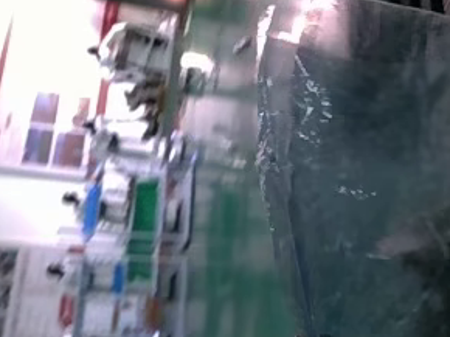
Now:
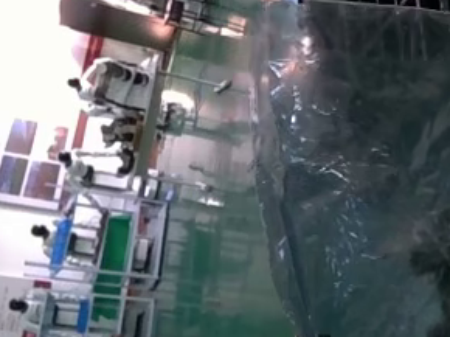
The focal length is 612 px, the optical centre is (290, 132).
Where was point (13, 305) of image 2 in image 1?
[50, 270]
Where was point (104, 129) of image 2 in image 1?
[127, 94]
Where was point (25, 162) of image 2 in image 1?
[51, 133]
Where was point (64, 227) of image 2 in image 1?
[94, 194]
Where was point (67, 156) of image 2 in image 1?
[91, 124]
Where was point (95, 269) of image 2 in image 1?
[127, 232]
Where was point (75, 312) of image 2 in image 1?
[110, 275]
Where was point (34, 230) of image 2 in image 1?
[65, 198]
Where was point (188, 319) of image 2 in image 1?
[220, 277]
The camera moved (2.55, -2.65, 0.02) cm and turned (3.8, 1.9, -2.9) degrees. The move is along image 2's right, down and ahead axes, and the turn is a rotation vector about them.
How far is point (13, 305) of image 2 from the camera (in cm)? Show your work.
Match in image 1: (50, 270)
Lens distortion: small
With the camera's turn undone = (50, 270) rotated by (-3.8, -1.9, 2.9) degrees = (14, 302)
Disparity in y = 302 - 305 = -3 px, too small to triangulate
Depth ≈ 649.0 cm
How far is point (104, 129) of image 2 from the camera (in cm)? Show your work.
Match in image 1: (127, 94)
Lens distortion: small
With the camera's turn undone = (127, 94) rotated by (-3.8, -1.9, 2.9) degrees = (107, 126)
Disparity in x = 107 - 104 = 3 px, too small to triangulate
Depth ≈ 515.9 cm
